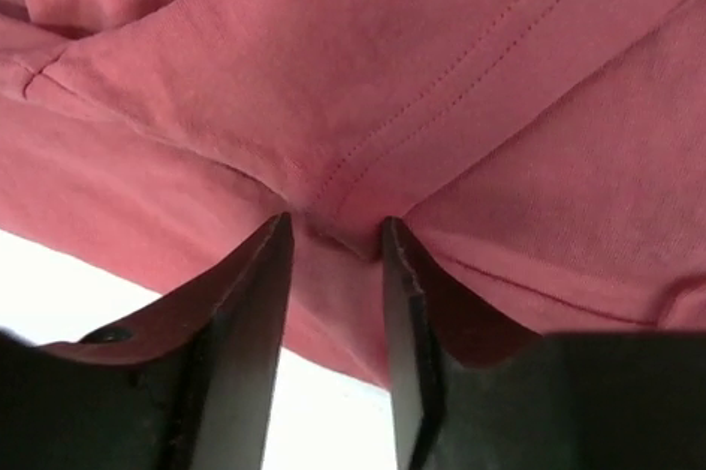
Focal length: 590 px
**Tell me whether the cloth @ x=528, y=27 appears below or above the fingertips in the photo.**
above

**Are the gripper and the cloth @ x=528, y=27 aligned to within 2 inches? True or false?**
false

